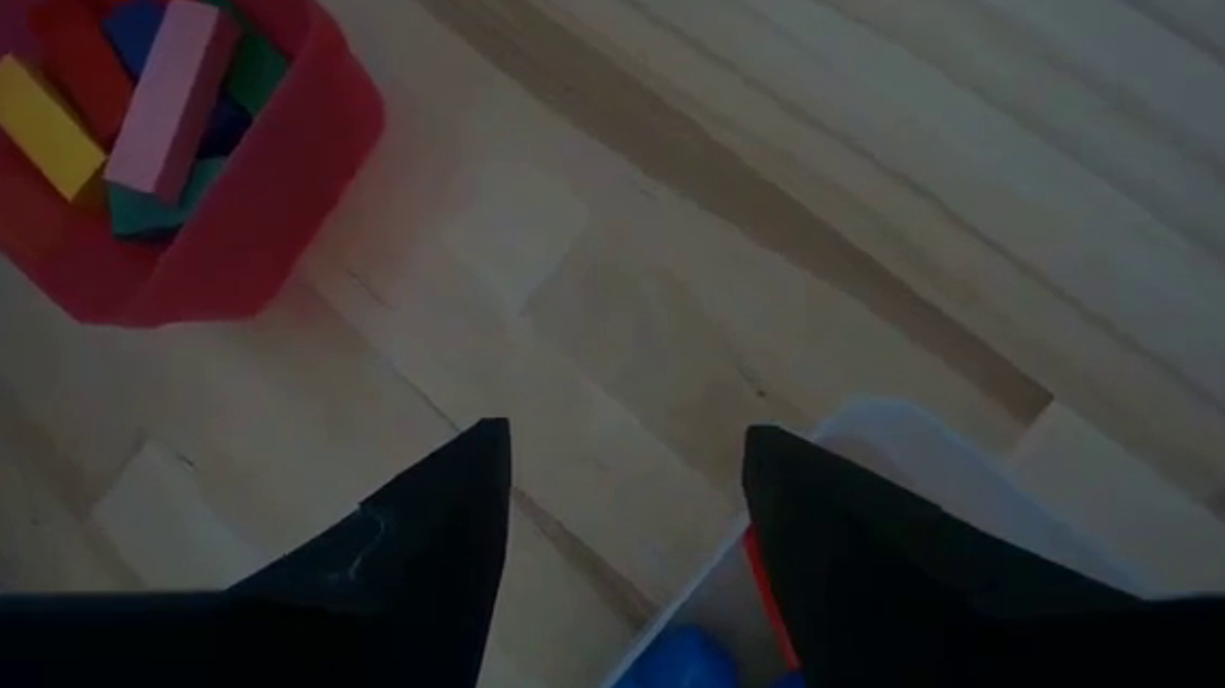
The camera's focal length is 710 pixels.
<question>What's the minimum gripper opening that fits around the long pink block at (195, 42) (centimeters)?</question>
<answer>2.7</answer>
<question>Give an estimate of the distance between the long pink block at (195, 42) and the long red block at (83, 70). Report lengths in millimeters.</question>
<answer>69</answer>
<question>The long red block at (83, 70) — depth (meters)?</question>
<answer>0.290</answer>
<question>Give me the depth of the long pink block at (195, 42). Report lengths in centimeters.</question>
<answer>26.2</answer>
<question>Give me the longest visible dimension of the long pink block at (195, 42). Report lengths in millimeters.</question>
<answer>73</answer>
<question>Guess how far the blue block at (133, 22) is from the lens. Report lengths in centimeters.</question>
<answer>28.6</answer>
